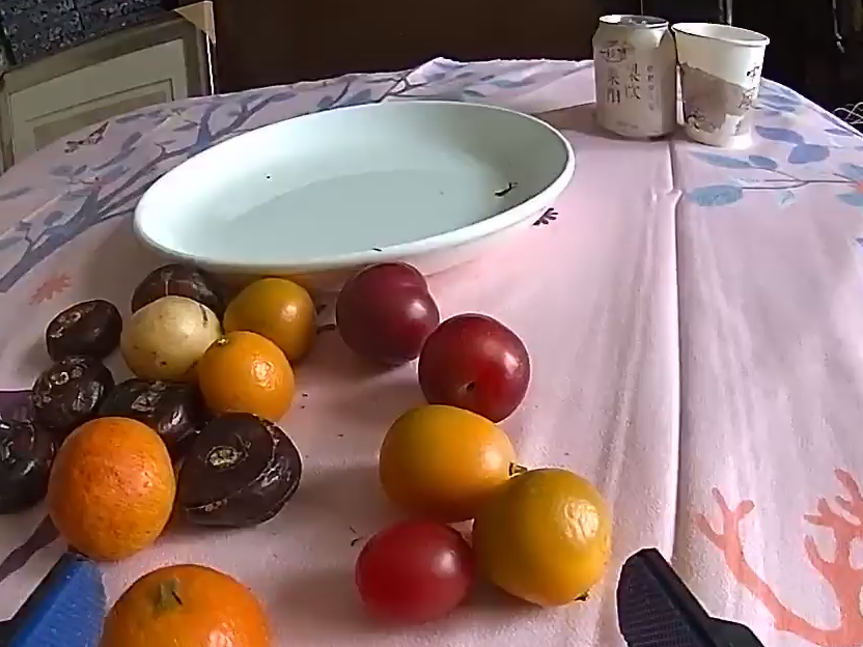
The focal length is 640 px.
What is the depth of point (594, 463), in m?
0.199
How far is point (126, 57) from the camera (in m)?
1.196
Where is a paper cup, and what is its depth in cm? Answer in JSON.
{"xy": [720, 82], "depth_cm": 35.7}
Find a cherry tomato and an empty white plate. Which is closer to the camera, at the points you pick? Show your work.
Cherry tomato: at (414, 569), depth: about 15.7 cm
Empty white plate: at (355, 191), depth: about 39.0 cm
Comparison: 15.7 < 39.0
Closer: cherry tomato
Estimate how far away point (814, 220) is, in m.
0.282
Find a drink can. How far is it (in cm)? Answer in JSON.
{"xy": [635, 77], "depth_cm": 39.1}
